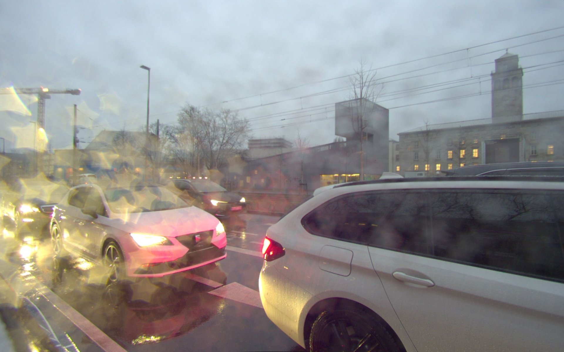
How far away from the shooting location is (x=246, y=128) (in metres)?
77.7

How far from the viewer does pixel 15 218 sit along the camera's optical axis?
354 inches

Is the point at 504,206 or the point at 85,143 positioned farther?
the point at 85,143

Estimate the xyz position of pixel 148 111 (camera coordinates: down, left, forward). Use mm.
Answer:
(-4145, 8647, 19595)

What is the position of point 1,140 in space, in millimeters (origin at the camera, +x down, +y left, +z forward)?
(-5907, 48025, 50929)

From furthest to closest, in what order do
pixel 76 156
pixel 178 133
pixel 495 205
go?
pixel 178 133 → pixel 76 156 → pixel 495 205

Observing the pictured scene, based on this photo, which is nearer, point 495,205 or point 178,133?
point 495,205

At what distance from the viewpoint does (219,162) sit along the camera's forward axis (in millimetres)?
78538

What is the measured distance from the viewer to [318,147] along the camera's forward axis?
155 feet

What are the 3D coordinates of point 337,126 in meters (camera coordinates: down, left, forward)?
(-7.23, -9.15, 45.23)

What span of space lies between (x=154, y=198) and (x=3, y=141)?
64.2m

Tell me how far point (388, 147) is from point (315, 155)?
1242cm

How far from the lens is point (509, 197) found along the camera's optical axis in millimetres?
1604

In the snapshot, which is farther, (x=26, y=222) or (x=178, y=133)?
(x=178, y=133)

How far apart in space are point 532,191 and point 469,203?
0.30 metres

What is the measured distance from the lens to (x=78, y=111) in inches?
1338

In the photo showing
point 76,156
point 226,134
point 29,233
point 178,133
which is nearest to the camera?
point 29,233

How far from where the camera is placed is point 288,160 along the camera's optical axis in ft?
170

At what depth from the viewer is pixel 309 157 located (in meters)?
48.6

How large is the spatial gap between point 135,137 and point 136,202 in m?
74.0

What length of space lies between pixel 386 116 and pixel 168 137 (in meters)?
44.7

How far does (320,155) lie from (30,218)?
4118 cm

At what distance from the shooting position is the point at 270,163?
179 ft
